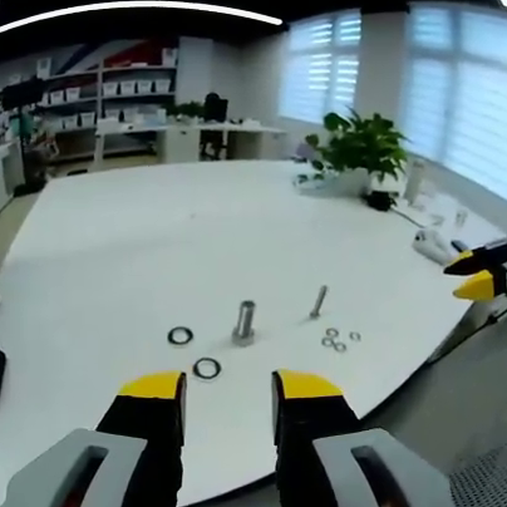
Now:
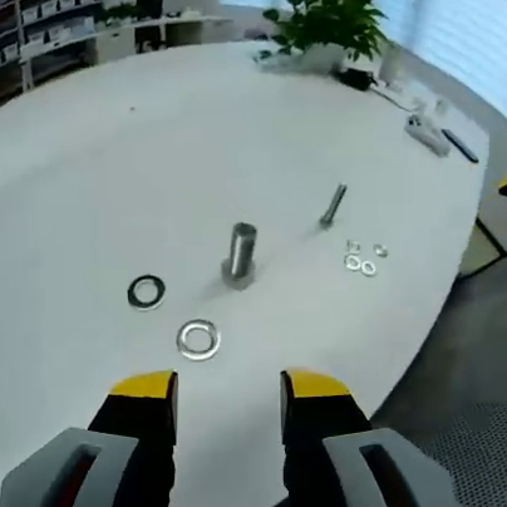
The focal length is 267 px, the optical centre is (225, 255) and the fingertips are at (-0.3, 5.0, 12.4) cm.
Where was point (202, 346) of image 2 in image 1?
[208, 374]
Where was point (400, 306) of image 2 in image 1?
[363, 375]
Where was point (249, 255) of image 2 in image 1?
[249, 321]
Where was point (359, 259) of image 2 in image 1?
[336, 340]
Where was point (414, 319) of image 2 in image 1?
[375, 383]
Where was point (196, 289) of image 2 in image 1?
[213, 341]
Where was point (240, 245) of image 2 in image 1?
[244, 315]
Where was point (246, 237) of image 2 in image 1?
[248, 309]
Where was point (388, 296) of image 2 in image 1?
[355, 366]
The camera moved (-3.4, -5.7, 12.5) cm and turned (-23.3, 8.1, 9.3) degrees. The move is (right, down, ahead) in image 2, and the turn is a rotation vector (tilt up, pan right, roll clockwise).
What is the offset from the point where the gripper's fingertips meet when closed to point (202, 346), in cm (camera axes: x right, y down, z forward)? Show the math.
In image 1: (208, 374)
Lens distortion: too large to triangulate
Estimated depth ≈ 21.5 cm
Right of the camera ≈ -2.0 cm
Down from the camera ≈ 7.6 cm
From the fingertips = (right, down, depth) − fingertips = (-2.0, 7.6, 21.5) − (-0.3, 5.0, 12.4) = (-1.7, 2.6, 9.1) cm
Between the fingers? no
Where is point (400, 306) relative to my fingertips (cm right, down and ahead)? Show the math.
In image 1: (363, 375)
Lens distortion: noticeable, but triangulation still works here
Corrected for the turn = (363, 375) rotated by (23.3, -8.1, -9.3) degrees = (317, 239)
Disparity in x = 317 − 400 = -83 px
Pixels from centre = 317 − 225 = 92 px
Depth = (focal length × move right − pixels from centre × move ahead) / disparity = (267 × (-3.4) − 92 × 12.5) / (-83) = (-907.8 − 1150) / (-83) = -2057.8 / (-83) = 24.8 cm
Right of the camera ≈ 19.6 cm
Down from the camera ≈ 5.7 cm
From the fingertips = (right, down, depth) − fingertips = (19.6, 5.7, 24.8) − (-0.3, 5.0, 12.4) = (19.9, 0.7, 12.4) cm
Between the fingers? no
